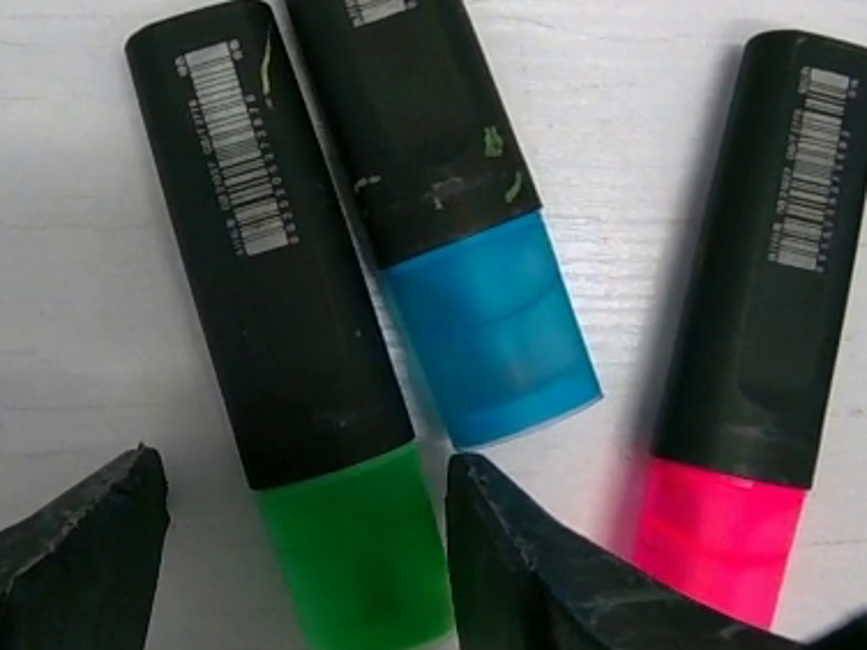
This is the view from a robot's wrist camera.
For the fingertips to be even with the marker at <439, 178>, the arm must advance 2.6 cm.
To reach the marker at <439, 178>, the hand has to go right.
